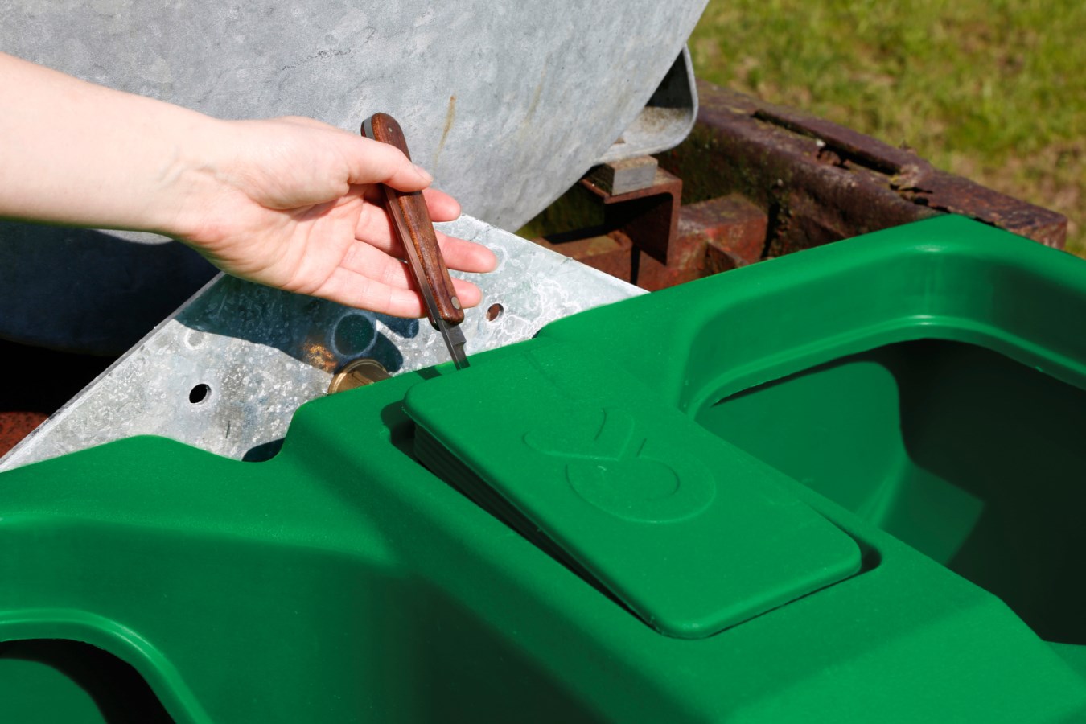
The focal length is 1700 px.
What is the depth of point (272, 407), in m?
1.151
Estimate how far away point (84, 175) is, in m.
0.988
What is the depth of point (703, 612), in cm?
84.3
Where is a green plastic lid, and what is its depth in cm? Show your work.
Location: (627, 490)
Opposite edges: (418, 385), (819, 587)
Apparent size = √((819 - 418)² + (587 - 385)²) = 449 px
Physical size ≈ 24.0 cm
Distance = focal length · physical size / apparent size = 1700 · 24.0 / 449 = 90.9 cm
